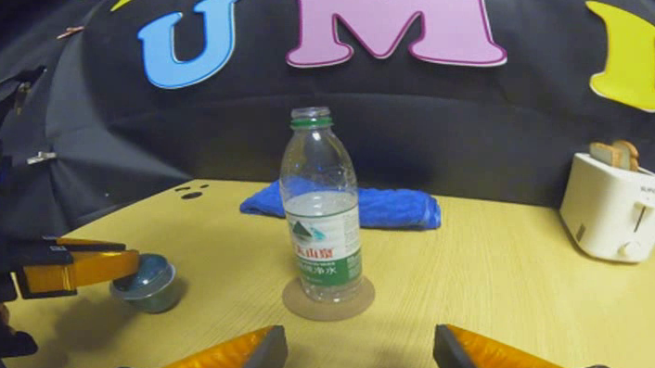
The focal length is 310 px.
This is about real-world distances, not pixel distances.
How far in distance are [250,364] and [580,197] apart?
492 mm

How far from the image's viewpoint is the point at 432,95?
45.8 centimetres

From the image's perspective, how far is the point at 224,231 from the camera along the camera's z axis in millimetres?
473

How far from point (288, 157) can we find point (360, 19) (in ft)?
1.196

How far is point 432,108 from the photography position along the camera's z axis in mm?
471

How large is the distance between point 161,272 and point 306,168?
0.198 metres

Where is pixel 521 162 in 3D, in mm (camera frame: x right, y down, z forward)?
(349, -57, 451)

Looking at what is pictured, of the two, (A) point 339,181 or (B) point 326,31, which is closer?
(A) point 339,181

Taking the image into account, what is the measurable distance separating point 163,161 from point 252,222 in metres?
0.451

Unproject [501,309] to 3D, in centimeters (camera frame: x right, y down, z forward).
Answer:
(17.6, 14.0, 23.4)

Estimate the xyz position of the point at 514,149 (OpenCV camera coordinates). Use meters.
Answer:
(0.327, -0.082, 0.445)

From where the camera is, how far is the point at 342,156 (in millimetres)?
243

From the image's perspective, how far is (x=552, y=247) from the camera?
0.334 metres

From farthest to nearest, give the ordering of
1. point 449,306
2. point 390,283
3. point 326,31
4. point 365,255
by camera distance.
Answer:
point 326,31 > point 365,255 > point 390,283 > point 449,306

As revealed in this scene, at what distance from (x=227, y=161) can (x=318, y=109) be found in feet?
1.696

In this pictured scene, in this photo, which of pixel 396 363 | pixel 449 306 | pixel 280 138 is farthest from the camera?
pixel 280 138

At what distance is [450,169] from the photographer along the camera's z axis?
1.708 feet

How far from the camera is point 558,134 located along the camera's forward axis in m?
0.390

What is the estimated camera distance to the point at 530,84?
1.231ft

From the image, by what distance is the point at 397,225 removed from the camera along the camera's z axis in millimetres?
438

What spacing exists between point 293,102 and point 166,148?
0.357 metres

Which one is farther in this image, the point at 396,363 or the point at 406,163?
the point at 406,163

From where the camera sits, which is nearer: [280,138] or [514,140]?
[514,140]
